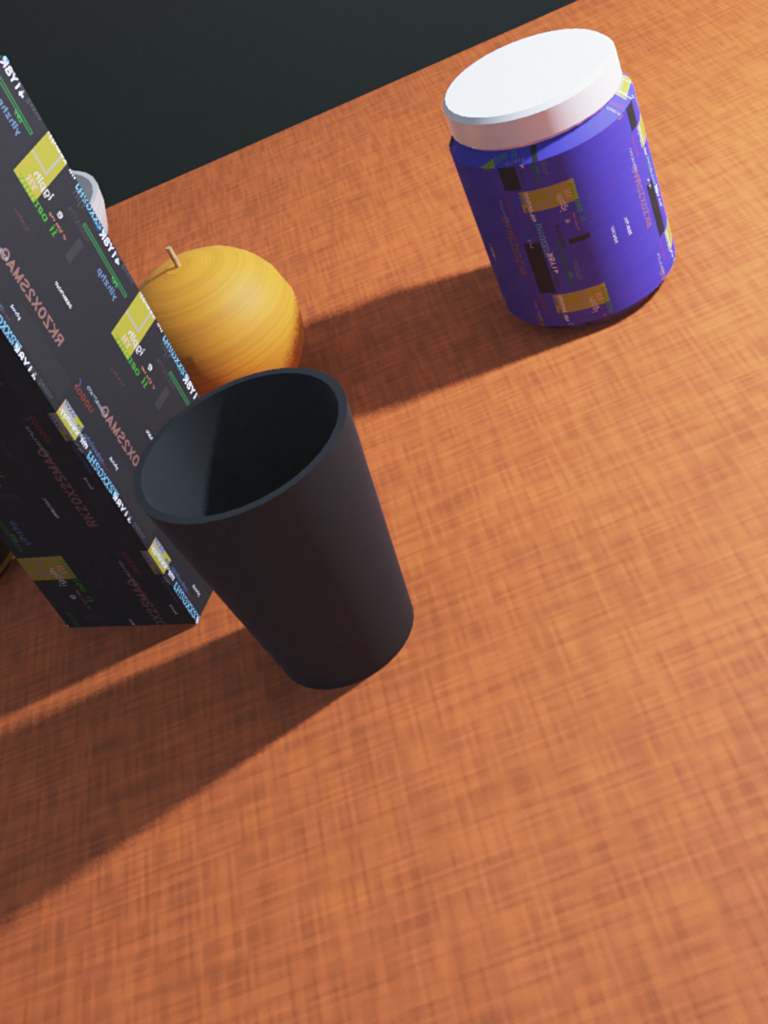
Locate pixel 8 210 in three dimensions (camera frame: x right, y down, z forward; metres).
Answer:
(-0.126, -0.101, 0.434)

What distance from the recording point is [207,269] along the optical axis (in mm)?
576

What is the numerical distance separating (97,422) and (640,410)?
211mm

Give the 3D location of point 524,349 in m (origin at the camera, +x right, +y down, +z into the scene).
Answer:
(0.062, -0.072, 0.575)

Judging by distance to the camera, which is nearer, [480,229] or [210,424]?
[210,424]

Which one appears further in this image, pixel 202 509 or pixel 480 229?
pixel 480 229

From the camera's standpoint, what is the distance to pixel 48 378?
1.465 feet

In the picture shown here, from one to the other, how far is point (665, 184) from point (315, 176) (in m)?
0.24

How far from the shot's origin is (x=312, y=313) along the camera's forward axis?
26.31 inches

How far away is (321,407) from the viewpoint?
44.6 cm

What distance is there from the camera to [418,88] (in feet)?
2.74

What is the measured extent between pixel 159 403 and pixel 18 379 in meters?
0.07

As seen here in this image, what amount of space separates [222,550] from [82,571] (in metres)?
0.13

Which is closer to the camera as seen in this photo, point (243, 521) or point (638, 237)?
point (243, 521)

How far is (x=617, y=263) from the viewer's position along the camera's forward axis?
0.55 meters

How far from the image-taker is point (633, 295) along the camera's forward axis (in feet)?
1.83

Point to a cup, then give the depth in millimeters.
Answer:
(288,541), 407 millimeters

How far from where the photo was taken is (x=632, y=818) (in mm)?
379
